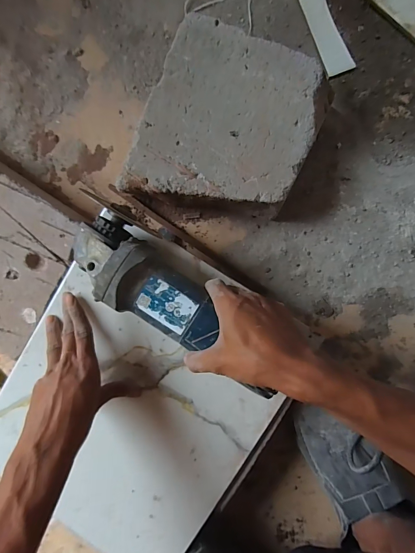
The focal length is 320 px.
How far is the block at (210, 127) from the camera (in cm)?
40.8
